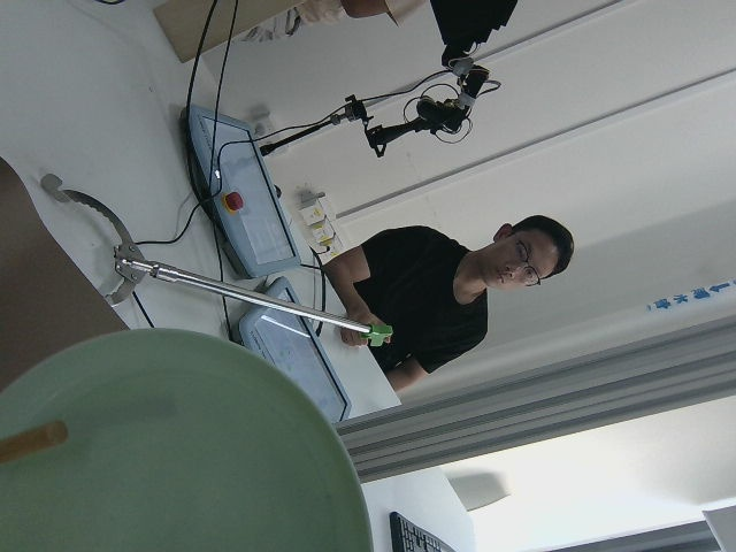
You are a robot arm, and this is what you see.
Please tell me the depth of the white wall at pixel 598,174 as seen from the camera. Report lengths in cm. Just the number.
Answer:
233
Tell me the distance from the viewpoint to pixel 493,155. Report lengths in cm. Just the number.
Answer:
235
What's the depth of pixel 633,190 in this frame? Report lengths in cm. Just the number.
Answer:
235
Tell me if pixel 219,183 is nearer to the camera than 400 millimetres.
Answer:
no
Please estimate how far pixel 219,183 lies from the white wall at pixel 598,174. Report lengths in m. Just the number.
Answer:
1.95
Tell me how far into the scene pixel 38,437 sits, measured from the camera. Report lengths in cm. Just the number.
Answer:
19
